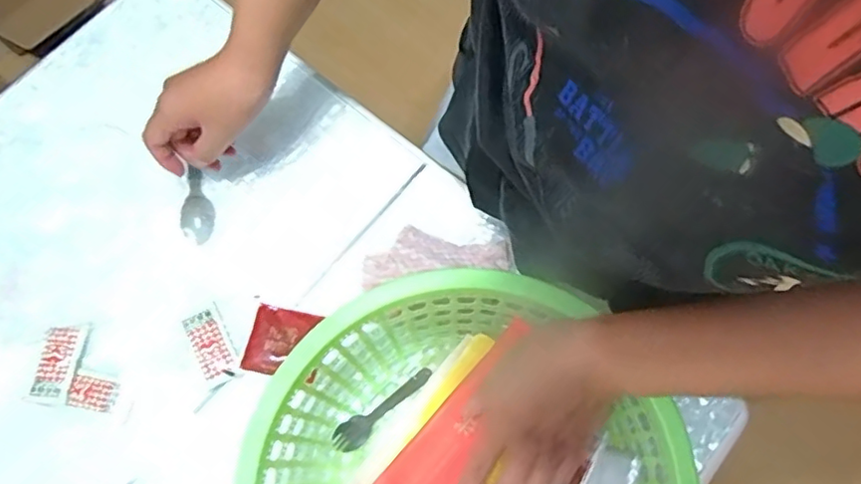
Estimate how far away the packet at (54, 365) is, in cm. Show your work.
Endpoints: (70, 325), (44, 404)
Actual size ≈ 7.4 cm
Size in the image = sqrt((70 - 44)^2 + (404 - 325)^2) = 83 px
Focal length ≈ 600 px
Distance = focal length * actual size / size in the image = 600 * 7.4 / 83 = 53.5 cm
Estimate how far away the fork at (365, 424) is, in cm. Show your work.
Endpoints: (332, 442), (431, 374)
Actual size ≈ 10.6 cm
Size in the image = sqrt((431 - 332)^2 + (442 - 374)^2) = 120 px
Distance = focal length * actual size / size in the image = 600 * 10.6 / 120 = 53.0 cm
